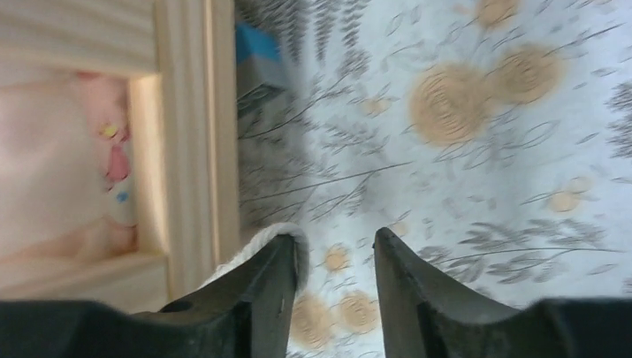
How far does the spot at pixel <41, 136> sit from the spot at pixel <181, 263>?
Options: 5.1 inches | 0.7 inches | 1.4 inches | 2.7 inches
2.7 inches
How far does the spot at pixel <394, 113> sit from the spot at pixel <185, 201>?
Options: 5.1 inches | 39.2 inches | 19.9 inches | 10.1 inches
5.1 inches
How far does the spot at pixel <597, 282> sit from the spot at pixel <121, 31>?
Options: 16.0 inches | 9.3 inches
9.3 inches
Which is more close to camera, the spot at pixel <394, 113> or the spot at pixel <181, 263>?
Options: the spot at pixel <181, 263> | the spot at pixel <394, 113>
the spot at pixel <181, 263>
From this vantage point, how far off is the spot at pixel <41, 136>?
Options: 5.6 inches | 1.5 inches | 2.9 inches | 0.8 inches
5.6 inches
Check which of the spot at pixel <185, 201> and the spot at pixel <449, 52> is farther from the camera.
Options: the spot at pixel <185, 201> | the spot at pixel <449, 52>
the spot at pixel <449, 52>
